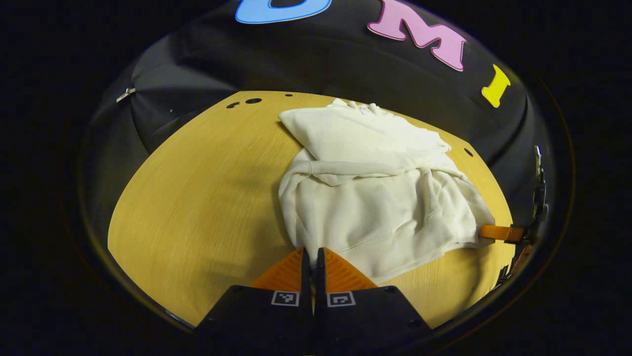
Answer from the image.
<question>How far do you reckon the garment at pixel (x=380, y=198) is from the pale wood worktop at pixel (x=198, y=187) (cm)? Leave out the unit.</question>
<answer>27</answer>
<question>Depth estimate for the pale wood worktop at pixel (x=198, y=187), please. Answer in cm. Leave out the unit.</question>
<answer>20</answer>
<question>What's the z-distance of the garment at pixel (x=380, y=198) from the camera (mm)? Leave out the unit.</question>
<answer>195</answer>
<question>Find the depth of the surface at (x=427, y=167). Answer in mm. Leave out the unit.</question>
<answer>244</answer>
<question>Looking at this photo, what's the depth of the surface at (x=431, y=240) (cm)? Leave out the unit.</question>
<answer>15</answer>
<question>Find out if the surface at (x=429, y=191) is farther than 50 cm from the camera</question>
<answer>No</answer>
